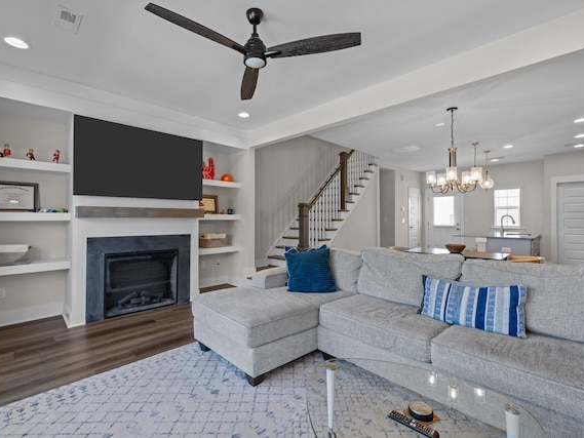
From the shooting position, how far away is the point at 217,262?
5.33m

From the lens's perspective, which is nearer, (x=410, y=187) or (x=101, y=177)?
(x=101, y=177)

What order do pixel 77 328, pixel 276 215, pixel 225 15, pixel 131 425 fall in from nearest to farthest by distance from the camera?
pixel 131 425 < pixel 225 15 < pixel 77 328 < pixel 276 215

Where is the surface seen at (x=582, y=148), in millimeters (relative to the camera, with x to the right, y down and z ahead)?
(6002, -1466, 6526)

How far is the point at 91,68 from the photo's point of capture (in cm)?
305

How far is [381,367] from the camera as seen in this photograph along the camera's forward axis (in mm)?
1800

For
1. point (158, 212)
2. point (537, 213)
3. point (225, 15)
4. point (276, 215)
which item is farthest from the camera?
point (537, 213)

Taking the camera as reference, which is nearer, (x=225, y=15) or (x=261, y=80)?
(x=225, y=15)

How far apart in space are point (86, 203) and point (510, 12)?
4331 mm

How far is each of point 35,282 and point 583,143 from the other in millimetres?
9253

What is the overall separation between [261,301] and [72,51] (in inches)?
111

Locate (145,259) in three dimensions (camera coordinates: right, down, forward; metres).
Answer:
(-1.95, 0.53, 4.05)

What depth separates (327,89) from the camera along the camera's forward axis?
3594mm

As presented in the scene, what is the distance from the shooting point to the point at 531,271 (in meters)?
2.23

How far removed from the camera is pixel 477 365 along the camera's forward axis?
1.76 metres

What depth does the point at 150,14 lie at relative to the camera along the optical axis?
228 centimetres

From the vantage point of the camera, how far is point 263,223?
19.6 feet

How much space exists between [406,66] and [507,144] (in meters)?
4.41

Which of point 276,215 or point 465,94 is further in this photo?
point 276,215

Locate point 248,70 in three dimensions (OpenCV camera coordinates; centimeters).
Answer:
(-35, -119, 246)

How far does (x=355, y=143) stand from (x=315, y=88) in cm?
285

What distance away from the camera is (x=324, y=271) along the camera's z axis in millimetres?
3127

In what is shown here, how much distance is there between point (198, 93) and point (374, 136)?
131 inches
